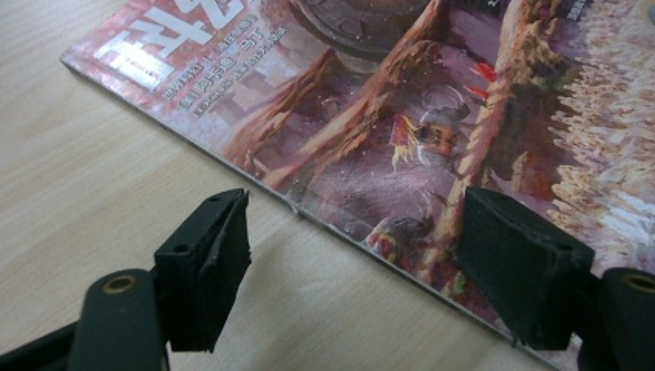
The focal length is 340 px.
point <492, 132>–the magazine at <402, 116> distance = 3.5 centimeters
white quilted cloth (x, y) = not in the image
